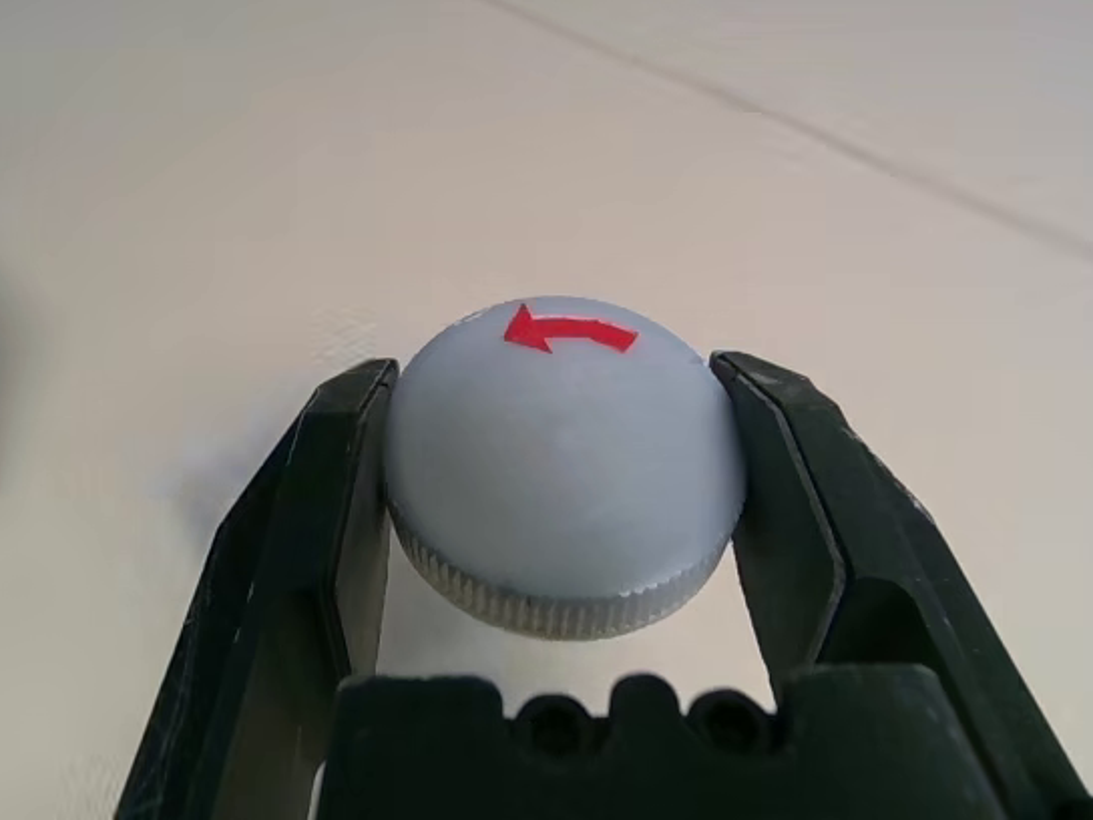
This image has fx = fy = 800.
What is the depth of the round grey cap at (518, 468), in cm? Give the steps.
Real span: about 5.0 cm
Opposite edges: (386, 468), (742, 468)
Apparent span = 742 - 386 = 356 px
Distance from the camera = focal length * real span / apparent span = 800 * 5.0 / 356 = 11.2 cm
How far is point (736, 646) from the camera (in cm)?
25.2
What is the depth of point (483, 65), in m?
0.547
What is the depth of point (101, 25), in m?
0.606
